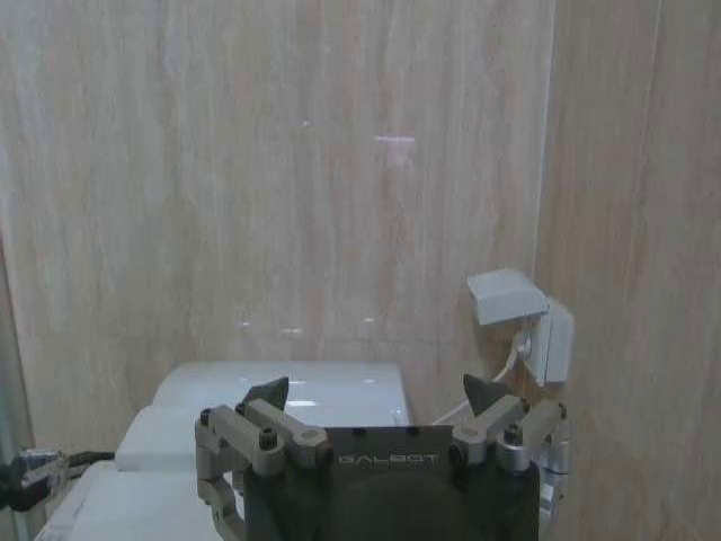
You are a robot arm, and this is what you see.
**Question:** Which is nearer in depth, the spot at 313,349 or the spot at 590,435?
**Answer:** The spot at 590,435 is nearer the lens.

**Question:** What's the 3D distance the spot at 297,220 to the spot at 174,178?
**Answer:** Estimated: 23.7 cm.

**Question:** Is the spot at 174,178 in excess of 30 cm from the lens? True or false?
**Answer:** true

